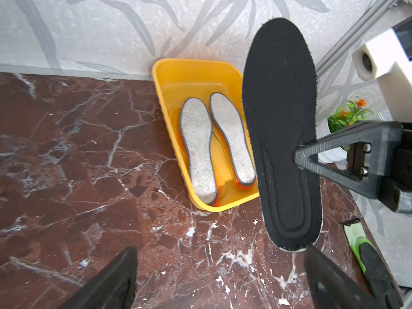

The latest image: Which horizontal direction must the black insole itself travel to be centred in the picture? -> left
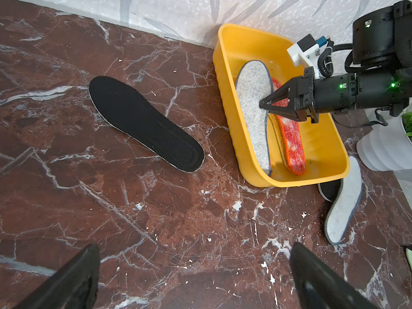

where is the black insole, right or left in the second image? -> left
